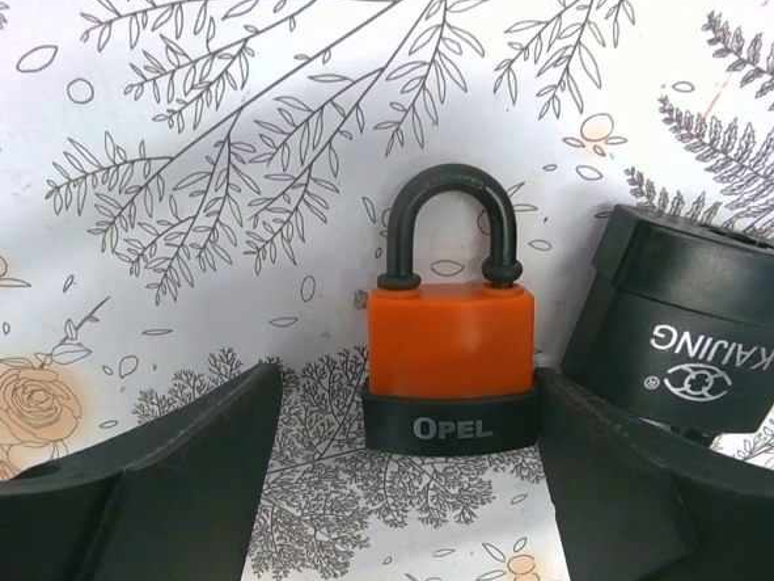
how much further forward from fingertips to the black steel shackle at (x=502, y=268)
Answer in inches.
about 0.4 in

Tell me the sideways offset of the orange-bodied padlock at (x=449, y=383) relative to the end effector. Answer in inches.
0.5 in right

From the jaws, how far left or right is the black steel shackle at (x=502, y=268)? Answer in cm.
2.5 cm right

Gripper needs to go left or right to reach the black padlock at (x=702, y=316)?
right

